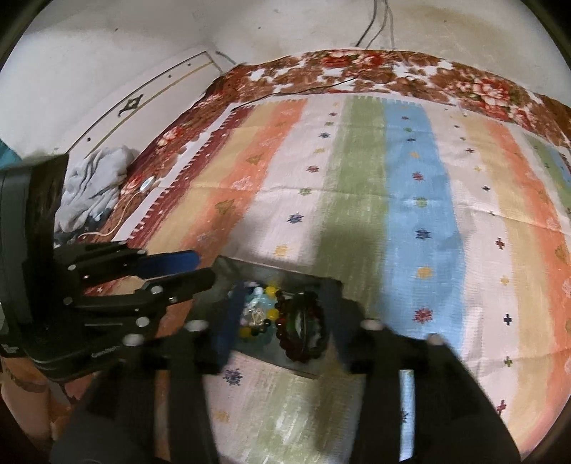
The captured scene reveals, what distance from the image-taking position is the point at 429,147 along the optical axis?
35.6cm

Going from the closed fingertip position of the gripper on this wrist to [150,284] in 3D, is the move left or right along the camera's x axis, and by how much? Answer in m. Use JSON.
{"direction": "left", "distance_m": 0.085}

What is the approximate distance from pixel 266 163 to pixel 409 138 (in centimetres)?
31.2

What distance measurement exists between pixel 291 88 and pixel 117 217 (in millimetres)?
703

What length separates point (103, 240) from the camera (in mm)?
412

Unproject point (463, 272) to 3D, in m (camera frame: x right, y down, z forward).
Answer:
(0.226, 0.053, 0.207)

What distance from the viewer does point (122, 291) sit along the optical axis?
315 millimetres

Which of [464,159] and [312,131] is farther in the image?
[312,131]

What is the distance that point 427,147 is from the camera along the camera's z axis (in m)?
0.357

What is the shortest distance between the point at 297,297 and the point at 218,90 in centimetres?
101.0

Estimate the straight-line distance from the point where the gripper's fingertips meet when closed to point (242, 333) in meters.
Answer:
0.138

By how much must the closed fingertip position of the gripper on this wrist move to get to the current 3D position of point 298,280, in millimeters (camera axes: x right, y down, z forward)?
(12, 13, 87)

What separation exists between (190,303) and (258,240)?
0.136 metres

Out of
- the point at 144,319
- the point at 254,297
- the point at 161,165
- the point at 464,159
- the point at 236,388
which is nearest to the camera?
the point at 144,319

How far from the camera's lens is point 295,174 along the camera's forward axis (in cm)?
39.2

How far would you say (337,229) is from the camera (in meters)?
0.302

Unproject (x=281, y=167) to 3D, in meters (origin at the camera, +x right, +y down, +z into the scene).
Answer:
(-0.008, -0.123, 0.413)

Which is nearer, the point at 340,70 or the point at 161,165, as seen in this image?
the point at 161,165

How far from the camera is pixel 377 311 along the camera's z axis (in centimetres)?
22.2

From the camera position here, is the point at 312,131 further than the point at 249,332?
Yes

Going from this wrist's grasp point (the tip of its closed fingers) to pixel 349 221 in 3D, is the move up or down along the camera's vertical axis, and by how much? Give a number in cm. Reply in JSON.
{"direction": "up", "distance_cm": 5.0}

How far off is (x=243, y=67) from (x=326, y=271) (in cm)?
113.0

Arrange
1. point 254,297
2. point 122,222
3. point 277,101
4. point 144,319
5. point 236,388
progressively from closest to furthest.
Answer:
point 144,319, point 236,388, point 254,297, point 122,222, point 277,101

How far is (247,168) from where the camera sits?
439mm

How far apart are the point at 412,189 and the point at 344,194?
116 millimetres

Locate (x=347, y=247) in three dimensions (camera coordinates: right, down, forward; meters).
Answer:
(0.082, 0.022, 0.282)

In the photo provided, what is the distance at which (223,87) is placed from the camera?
83.5 centimetres
